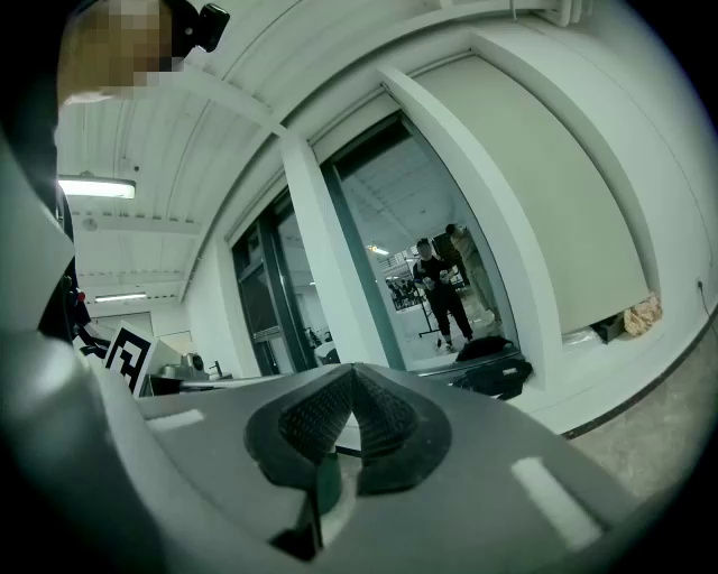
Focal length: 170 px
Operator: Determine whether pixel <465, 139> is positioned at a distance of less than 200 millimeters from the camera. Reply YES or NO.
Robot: NO
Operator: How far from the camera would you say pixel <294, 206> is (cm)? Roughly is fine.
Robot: around 100 centimeters
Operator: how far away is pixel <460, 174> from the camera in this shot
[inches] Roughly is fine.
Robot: around 28 inches
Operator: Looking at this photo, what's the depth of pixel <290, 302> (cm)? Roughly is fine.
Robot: around 150 centimeters
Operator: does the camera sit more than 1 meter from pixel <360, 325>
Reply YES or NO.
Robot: NO
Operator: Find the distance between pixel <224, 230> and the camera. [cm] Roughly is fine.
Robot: around 173 centimeters
